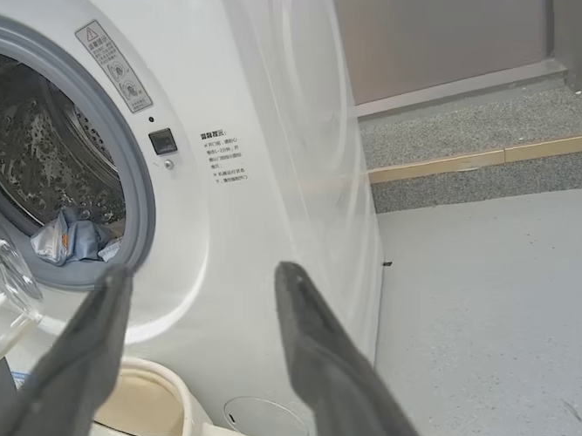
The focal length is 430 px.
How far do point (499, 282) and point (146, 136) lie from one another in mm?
679

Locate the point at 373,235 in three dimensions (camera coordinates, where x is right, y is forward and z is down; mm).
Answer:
(145, 829, 31)

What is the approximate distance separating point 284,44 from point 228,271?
0.23 metres

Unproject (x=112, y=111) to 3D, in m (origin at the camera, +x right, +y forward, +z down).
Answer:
(-0.163, 0.369, -0.098)

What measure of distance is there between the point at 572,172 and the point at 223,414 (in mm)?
849

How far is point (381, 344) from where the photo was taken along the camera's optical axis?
748 mm

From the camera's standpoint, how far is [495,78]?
3.936 ft

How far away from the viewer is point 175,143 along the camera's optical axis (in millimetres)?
377

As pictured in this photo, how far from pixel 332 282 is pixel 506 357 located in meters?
0.35

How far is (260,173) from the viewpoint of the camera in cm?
35.8

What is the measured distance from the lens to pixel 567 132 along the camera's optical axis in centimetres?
96.9

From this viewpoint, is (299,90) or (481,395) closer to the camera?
(299,90)

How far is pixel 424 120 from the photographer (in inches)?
45.95

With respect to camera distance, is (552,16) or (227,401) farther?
(552,16)

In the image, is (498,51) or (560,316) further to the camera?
(498,51)

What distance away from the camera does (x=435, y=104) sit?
4.007 feet

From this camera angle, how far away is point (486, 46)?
3.907 feet

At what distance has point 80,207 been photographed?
57.2 centimetres

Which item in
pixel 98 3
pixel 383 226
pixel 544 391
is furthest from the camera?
pixel 383 226

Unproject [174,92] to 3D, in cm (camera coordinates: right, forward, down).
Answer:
(-9.2, 33.1, -10.0)

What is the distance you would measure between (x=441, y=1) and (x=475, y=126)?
0.34m

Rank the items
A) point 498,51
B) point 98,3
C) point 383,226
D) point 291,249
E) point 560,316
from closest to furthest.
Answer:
point 98,3, point 291,249, point 560,316, point 383,226, point 498,51

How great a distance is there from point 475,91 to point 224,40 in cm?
104.5
